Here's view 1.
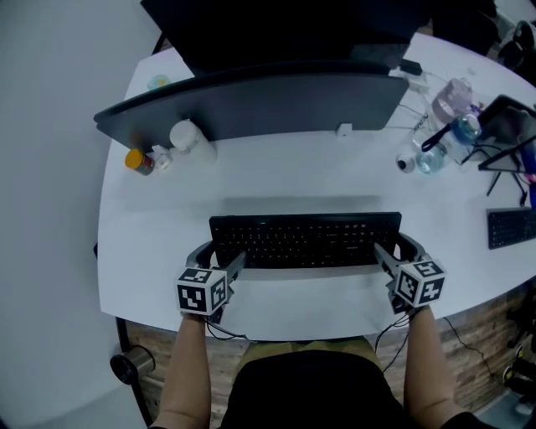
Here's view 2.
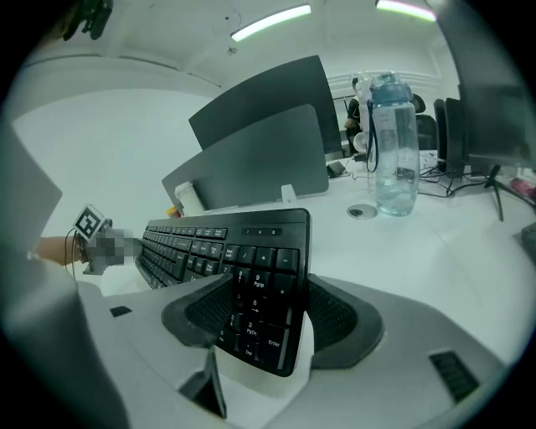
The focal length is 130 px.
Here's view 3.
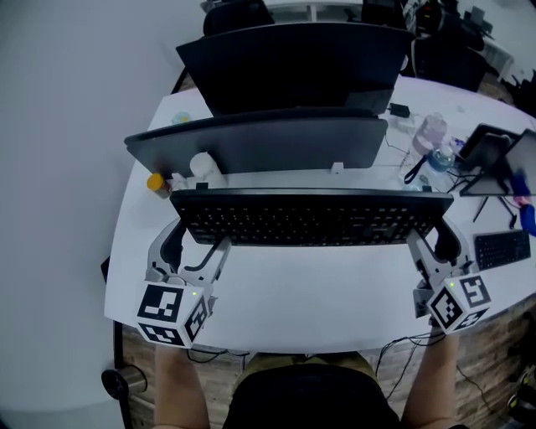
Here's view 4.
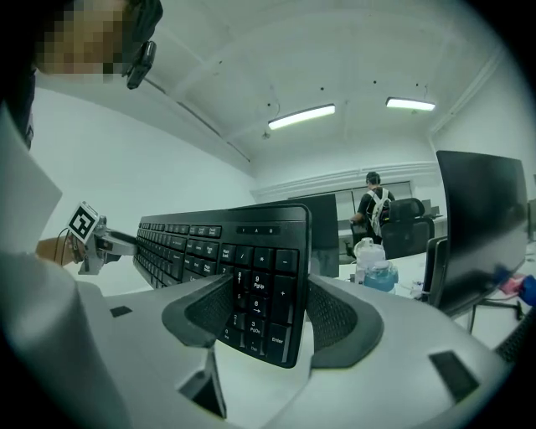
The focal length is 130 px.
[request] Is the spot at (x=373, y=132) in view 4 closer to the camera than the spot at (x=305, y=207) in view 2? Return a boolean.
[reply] false
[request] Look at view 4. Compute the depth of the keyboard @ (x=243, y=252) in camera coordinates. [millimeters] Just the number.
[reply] 108
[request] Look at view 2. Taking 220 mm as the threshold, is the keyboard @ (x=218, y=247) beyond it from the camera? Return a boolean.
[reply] false
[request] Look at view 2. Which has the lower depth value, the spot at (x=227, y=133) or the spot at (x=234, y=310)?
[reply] spot at (x=234, y=310)
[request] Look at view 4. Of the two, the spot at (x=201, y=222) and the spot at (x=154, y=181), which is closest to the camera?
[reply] spot at (x=201, y=222)
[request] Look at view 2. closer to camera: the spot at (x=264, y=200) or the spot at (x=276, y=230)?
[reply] spot at (x=276, y=230)
